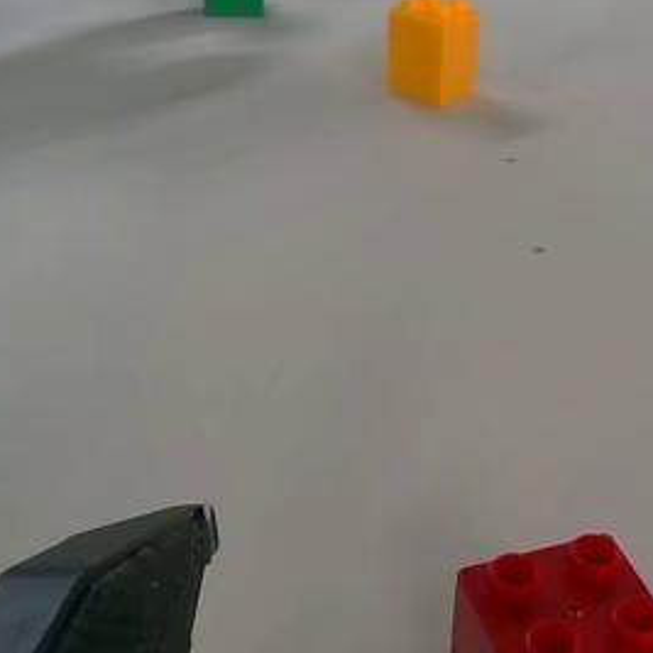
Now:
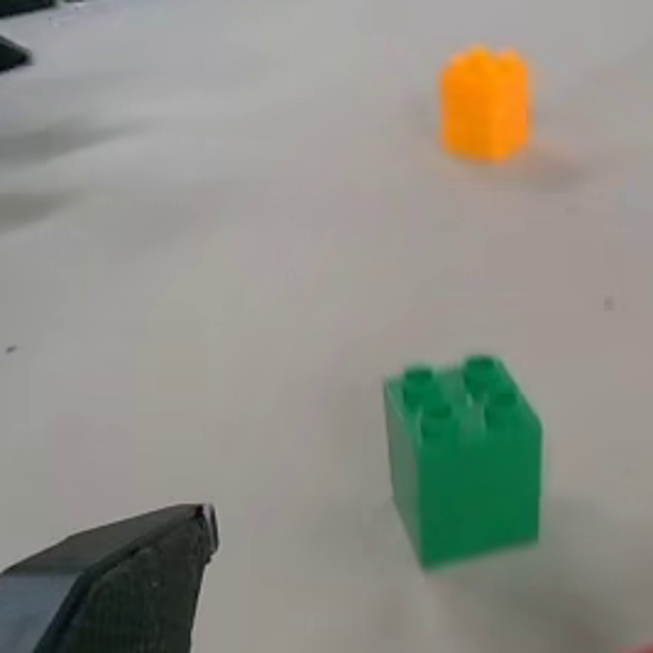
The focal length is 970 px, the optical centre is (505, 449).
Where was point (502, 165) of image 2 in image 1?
[445, 110]
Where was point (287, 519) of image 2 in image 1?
[196, 425]
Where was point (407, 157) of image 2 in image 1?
[350, 95]
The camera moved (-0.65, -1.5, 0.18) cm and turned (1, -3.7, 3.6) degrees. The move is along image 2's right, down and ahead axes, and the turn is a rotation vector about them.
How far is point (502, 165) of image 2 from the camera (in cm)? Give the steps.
In image 1: (445, 110)
Lens distortion: small
With the camera's turn undone = (445, 110) rotated by (-1, 3.7, -3.6) degrees = (487, 132)
Shift in y = 132 − 165 = -33 px
Pixels from centre = 132 − 449 = -317 px
Depth = (focal length × move down − pixels from centre × move ahead) ÷ shift = (970 × (-1.5) − (-317) × 0.18) ÷ (-33) = (-1455 − (-57.06)) ÷ (-33) = -1397.94 ÷ (-33) = 42.4 cm
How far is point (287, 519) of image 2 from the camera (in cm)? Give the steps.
In image 1: (196, 425)
Lens distortion: small
With the camera's turn undone = (196, 425) rotated by (-1, 3.7, -3.6) degrees = (263, 459)
Shift in y = 459 − 519 = -60 px
Pixels from centre = 459 − 449 = 10 px
Depth = (focal length × move down − pixels from centre × move ahead) ÷ shift = (970 × (-1.5) − 10 × 0.18) ÷ (-60) = (-1455 − 1.8) ÷ (-60) = -1456.8 ÷ (-60) = 24.3 cm
